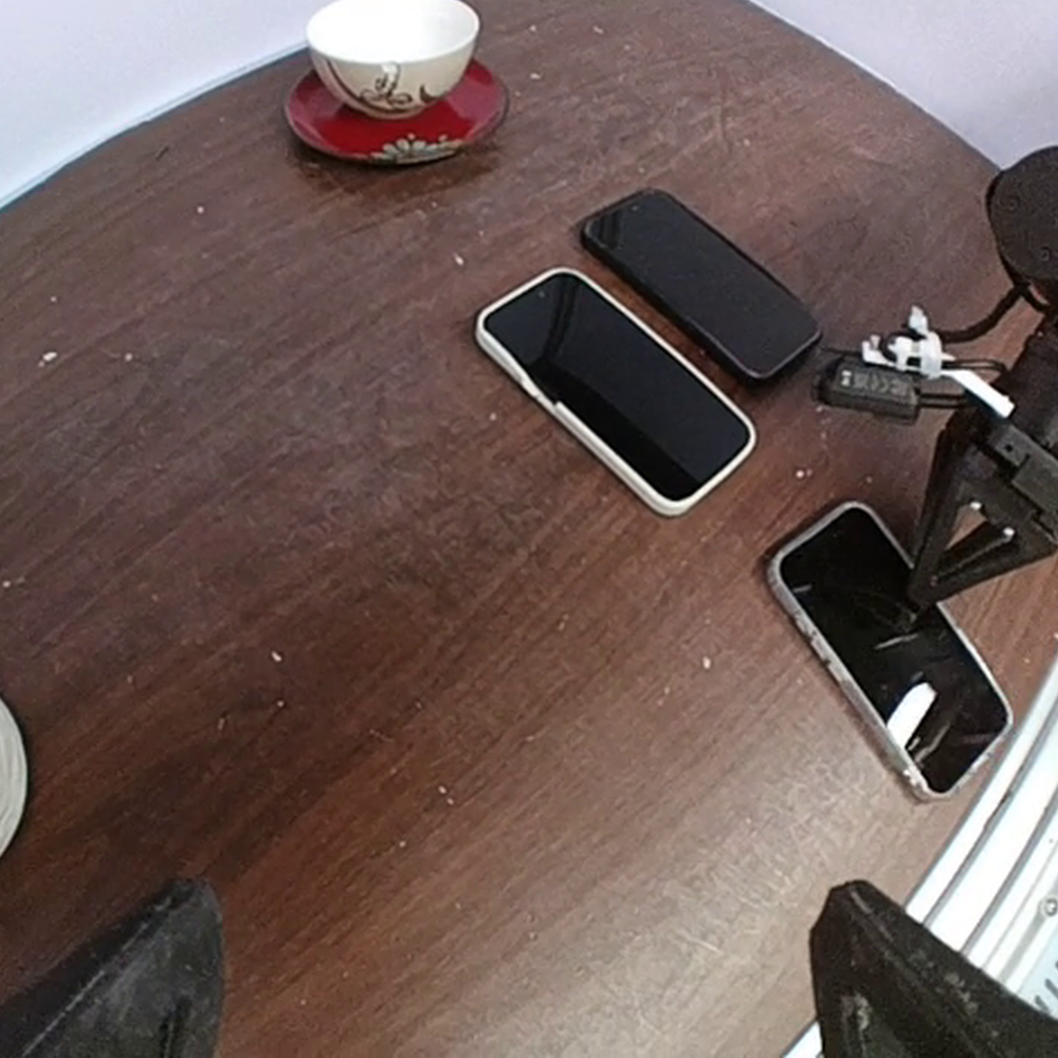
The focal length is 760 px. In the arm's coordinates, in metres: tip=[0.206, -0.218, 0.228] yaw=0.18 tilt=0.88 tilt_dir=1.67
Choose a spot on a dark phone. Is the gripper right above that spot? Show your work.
Dark phone: at (843, 573)
Where the gripper would land: (471, 901)
Gap right in the picture: about 0.184 m
Gap up in the picture: about 0.151 m
Picture right, in the arm's axes = (cos(yaw), sin(yaw)) = (cos(0.18), sin(0.18)) = (0.984, 0.179)
Picture up, in the arm's axes = (-sin(yaw), cos(yaw)) = (-0.179, 0.984)
Move = gap right * picture right + gap up * picture up = 0.184 * (0.984, 0.179) + 0.151 * (-0.179, 0.984) = (0.154, 0.182) m
New position = tip + move = (0.206, -0.218) + (0.154, 0.182) = (0.360, -0.036) m
Distance to move = sqrt(0.154^2 + 0.182^2) = 0.238 m
Lined up (within 0.02 m)? 0.238 >= 0.02, so no
